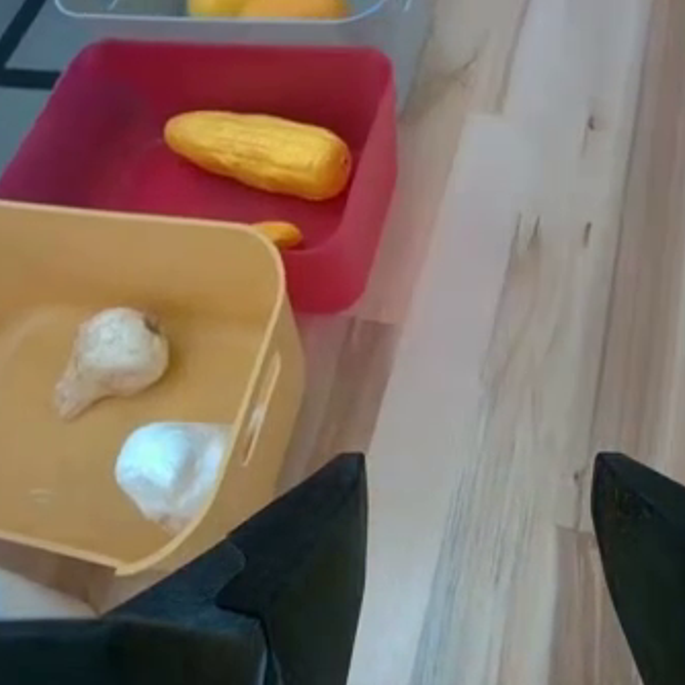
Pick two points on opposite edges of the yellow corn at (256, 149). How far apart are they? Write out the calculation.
Physical size ≈ 3.8 cm
Edge pixels: (249, 186), (264, 115)
Apparent size = √((264 − 249)² + (186 − 115)²) = 73 px
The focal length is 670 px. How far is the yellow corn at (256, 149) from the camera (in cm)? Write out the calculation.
Depth = focal length × physical size / apparent size = 670 × 3.8 / 73 = 34.9 cm
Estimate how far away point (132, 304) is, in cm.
34.5
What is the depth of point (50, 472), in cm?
32.6
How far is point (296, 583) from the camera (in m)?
0.067
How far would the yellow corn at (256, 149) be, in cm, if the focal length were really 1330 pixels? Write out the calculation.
Depth = focal length × physical size / apparent size = 1330 × 3.8 / 73 = 69.2 cm
